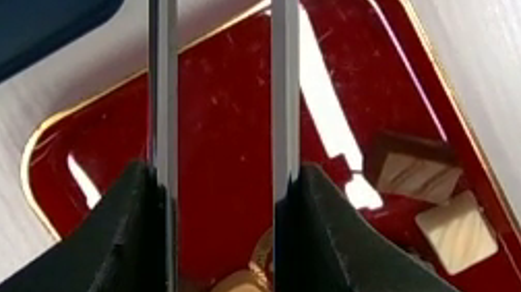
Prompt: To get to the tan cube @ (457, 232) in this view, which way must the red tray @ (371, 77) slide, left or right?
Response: Right

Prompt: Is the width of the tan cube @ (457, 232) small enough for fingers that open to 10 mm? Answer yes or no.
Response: No

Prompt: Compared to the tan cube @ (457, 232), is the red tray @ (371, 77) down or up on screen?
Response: Up

